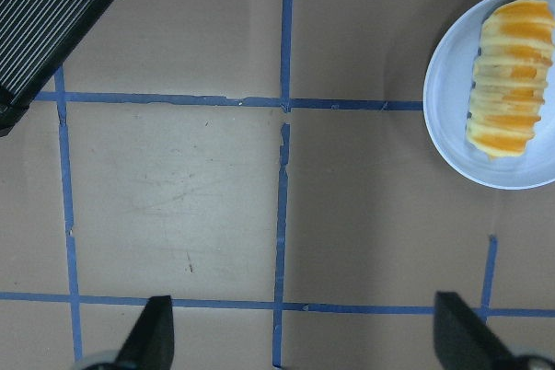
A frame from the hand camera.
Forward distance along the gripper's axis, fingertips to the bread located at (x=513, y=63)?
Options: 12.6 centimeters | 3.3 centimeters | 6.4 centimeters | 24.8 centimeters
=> 24.8 centimeters
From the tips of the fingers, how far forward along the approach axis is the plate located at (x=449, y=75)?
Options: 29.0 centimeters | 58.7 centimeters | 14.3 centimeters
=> 29.0 centimeters
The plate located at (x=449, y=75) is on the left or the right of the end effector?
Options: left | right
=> right
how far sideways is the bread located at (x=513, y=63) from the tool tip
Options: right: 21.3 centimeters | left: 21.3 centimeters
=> right: 21.3 centimeters
